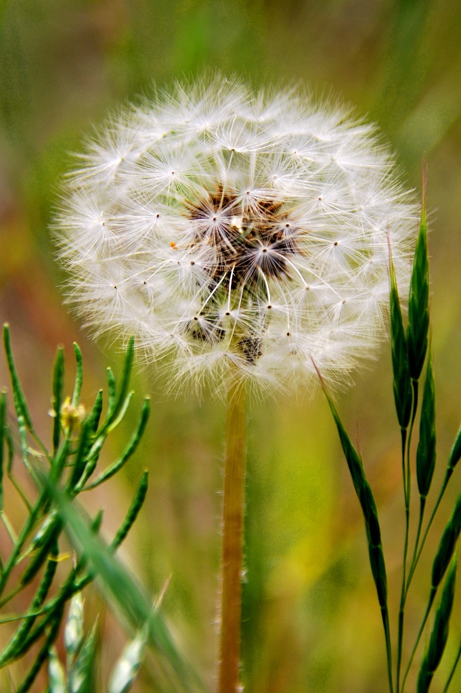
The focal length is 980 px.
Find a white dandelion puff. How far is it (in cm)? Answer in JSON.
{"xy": [237, 234], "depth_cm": 11.5}
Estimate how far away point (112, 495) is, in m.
0.15
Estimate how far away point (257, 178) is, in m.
0.12
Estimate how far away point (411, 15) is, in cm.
15.0
